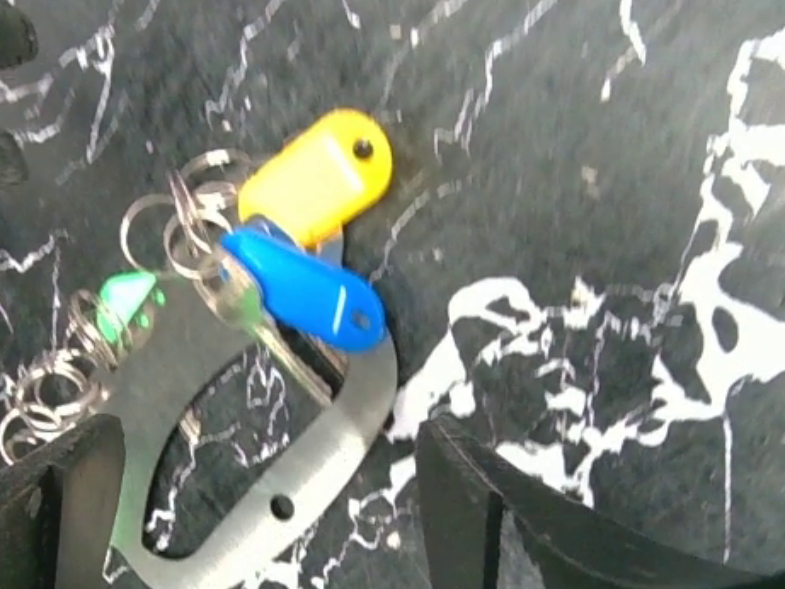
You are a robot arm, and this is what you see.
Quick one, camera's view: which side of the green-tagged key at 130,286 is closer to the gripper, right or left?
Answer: Right
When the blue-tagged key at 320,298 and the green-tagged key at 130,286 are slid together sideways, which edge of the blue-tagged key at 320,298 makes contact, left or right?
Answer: Left
